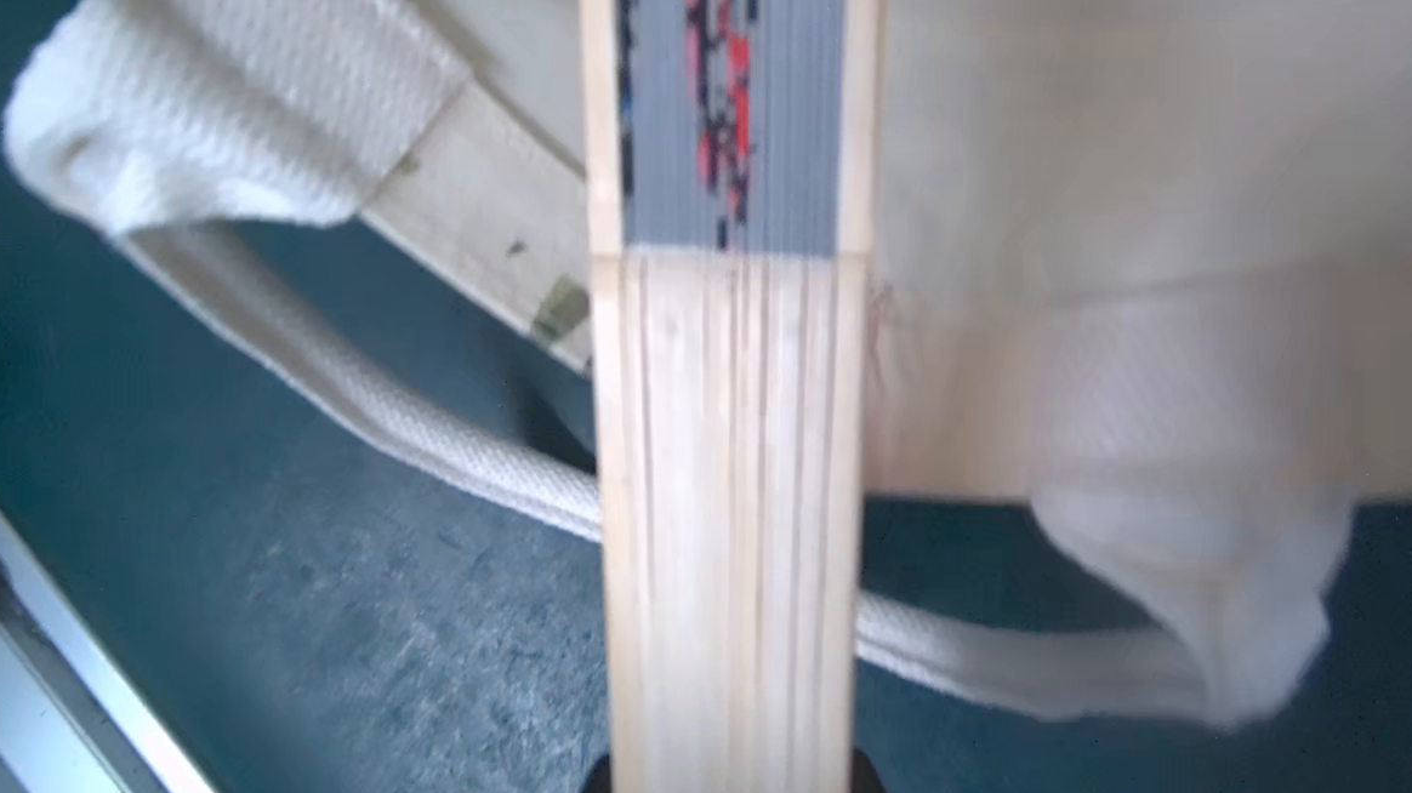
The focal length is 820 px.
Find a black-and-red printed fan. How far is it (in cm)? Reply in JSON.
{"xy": [733, 386], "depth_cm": 6.6}
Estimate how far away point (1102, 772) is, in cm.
23.8
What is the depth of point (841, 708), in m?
0.07
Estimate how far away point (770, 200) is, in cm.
6.2
